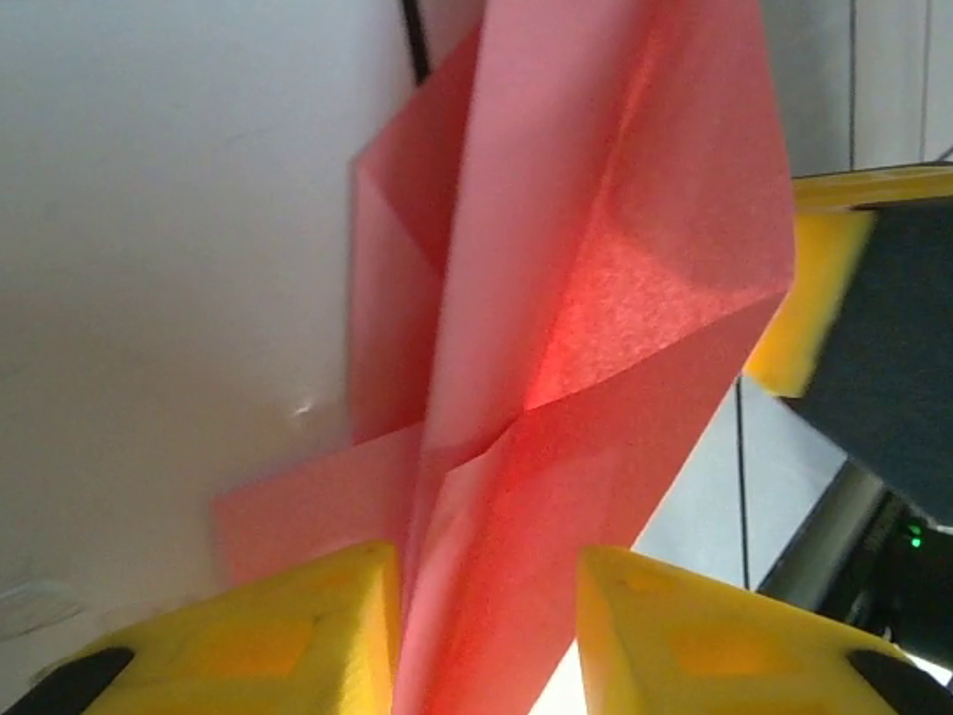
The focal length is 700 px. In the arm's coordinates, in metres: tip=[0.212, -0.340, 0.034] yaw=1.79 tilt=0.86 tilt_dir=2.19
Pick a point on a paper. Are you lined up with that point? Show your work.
Paper: at (601, 286)
Going straight down, the gripper lands at: (374, 524)
Error right in the image ~ 0.045 m
Error up in the image ~ 0.035 m
Image right, in the arm's axes = (cos(yaw), sin(yaw)) = (cos(1.79), sin(1.79)) = (-0.217, 0.976)
Image up, in the arm's axes = (-sin(yaw), cos(yaw)) = (-0.976, -0.217)
Move = error right * image right + error up * image up = 0.045 * (-0.217, 0.976) + 0.035 * (-0.976, -0.217) = (-0.044, 0.036) m
Target = tip + move = (0.212, -0.340) + (-0.044, 0.036) = (0.168, -0.304) m
Length of the move = sqrt((-0.044)**2 + 0.036**2) = 0.057 m
Lined up (within 0.02 m)? 0.057 >= 0.02, so no
